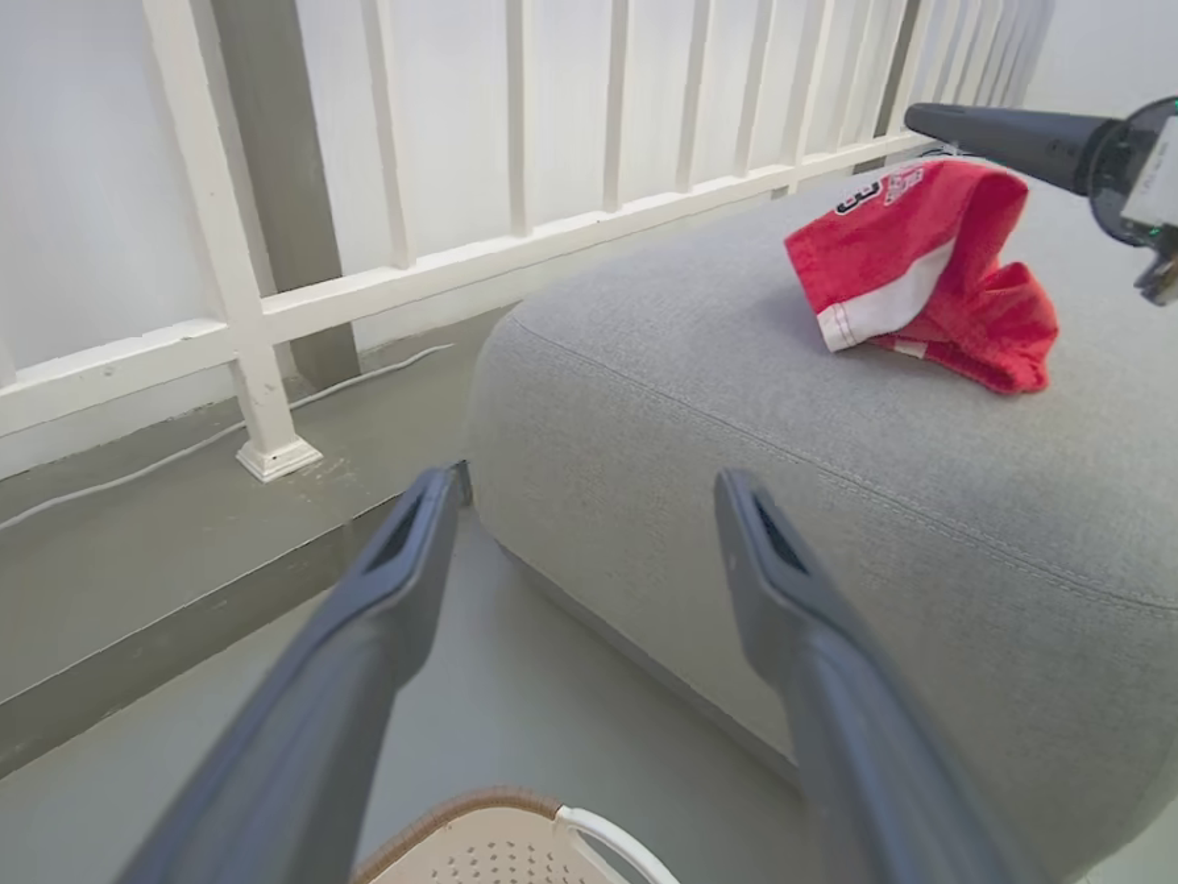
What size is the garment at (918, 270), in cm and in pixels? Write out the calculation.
Physical size ≈ 12.2 cm
Edge pixels: (895, 169), (939, 363)
Apparent size = √((939 - 895)² + (363 - 169)²) = 199 px
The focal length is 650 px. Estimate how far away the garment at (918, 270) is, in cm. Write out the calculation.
Depth = focal length · physical size / apparent size = 650 · 12.2 / 199 = 39.8 cm
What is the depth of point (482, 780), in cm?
52.9
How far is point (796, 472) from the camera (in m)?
0.38
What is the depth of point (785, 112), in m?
1.34
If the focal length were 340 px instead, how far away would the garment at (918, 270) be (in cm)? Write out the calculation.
Depth = focal length · physical size / apparent size = 340 · 12.2 / 199 = 20.8 cm
